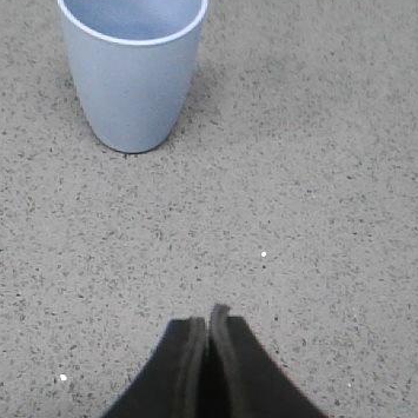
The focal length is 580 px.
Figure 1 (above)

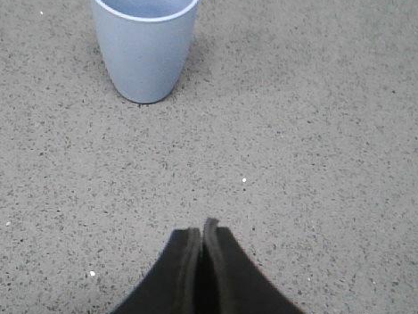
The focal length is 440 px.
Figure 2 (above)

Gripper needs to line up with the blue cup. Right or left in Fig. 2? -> left
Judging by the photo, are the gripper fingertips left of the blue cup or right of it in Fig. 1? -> right
